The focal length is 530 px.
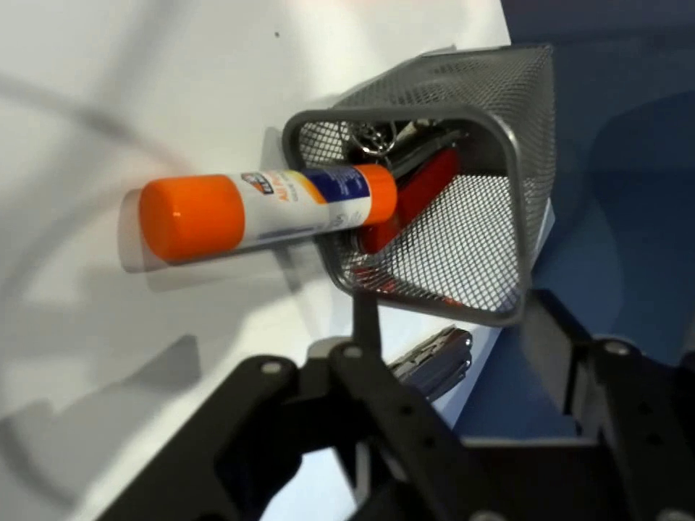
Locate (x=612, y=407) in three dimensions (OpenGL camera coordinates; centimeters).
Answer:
(4.8, -2.6, -9.5)

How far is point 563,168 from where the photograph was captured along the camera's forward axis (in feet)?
1.885

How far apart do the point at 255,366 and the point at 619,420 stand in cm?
7.2

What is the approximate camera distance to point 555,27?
0.693 m

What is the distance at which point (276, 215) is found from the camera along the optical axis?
18.2 centimetres

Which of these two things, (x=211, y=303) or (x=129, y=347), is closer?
(x=129, y=347)

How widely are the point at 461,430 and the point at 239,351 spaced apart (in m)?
0.256

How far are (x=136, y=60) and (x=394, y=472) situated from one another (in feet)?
0.496

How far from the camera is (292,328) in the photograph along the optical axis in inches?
9.86

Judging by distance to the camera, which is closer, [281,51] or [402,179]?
[281,51]

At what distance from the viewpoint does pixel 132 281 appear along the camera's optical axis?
0.185m

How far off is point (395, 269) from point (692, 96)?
48.6 cm

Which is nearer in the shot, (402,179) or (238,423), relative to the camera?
(238,423)

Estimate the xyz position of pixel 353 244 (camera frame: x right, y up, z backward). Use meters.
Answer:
(0.003, 0.007, -0.248)

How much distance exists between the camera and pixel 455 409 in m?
0.420

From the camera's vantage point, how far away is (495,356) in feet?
1.474

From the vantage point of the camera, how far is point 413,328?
1.121ft
